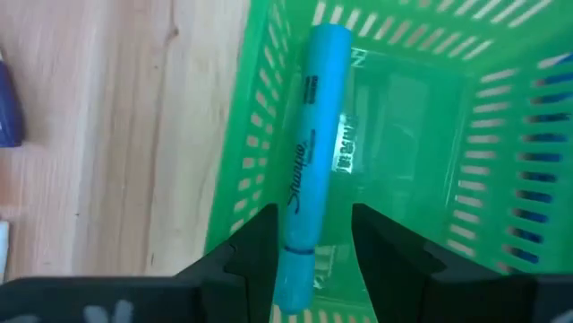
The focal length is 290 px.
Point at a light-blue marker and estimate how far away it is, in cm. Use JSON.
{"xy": [305, 153], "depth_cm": 11.6}
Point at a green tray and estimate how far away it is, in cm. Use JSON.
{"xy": [501, 179], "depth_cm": 12.1}
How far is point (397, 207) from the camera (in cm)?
14.1
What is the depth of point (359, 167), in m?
0.139
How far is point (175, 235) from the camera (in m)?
0.138
